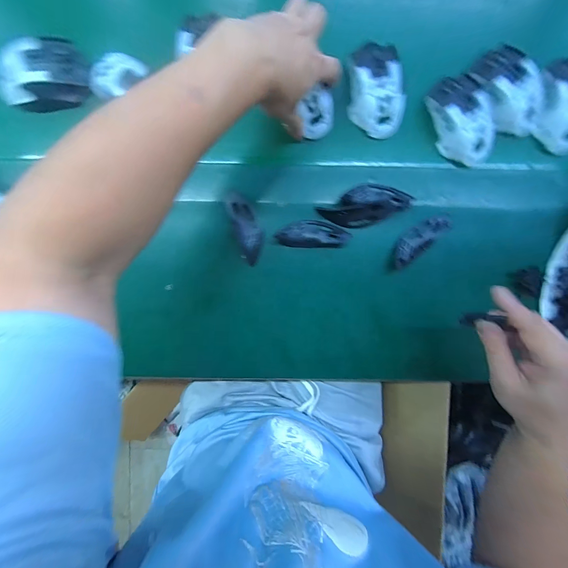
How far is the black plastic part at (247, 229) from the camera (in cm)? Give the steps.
Edges: (229, 193), (257, 261)
Actual size ≈ 10.0 cm
Apparent size = √((257 − 229)² + (261 − 193)²) = 74 px
Focal length ≈ 270 px
Depth = focal length × actual size ÷ apparent size = 270 × 10.0 ÷ 74 = 36.5 cm
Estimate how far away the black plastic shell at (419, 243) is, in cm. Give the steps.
Edges: (388, 267), (447, 218)
Actual size ≈ 10.3 cm
Apparent size = √((447 − 388)² + (267 − 218)²) = 77 px
Depth = focal length × actual size ÷ apparent size = 270 × 10.3 ÷ 77 = 36.1 cm
